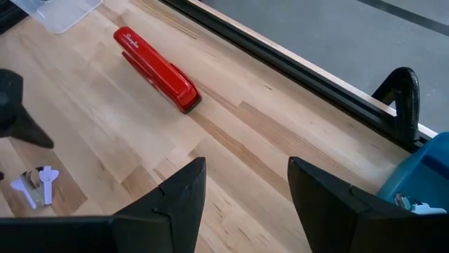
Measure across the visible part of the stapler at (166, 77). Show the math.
Physical span: about 17.0 cm
Edges: (115, 33), (196, 104)
Span in pixels = sqrt((196 - 115)^2 + (104 - 33)^2) = 108 px
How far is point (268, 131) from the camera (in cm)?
31.4
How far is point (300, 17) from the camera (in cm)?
152.1
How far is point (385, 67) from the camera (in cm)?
128.6
